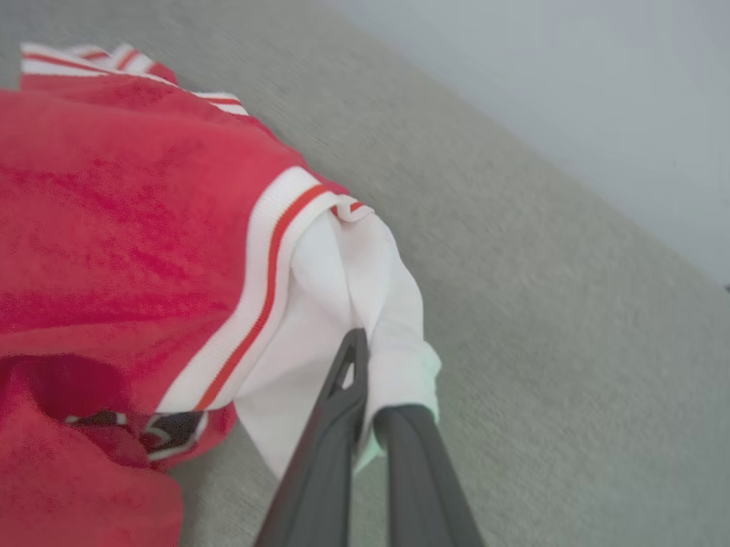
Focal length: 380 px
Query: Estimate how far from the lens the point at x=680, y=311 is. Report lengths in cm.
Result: Around 26.3 cm
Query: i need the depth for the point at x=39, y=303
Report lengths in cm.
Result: Around 13.5 cm
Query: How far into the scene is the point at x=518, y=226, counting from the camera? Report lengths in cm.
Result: Around 25.4 cm
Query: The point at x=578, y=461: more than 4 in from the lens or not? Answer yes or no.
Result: Yes
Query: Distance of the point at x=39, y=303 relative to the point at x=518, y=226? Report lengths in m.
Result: Around 0.255 m
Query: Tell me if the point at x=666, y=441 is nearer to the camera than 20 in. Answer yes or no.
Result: Yes
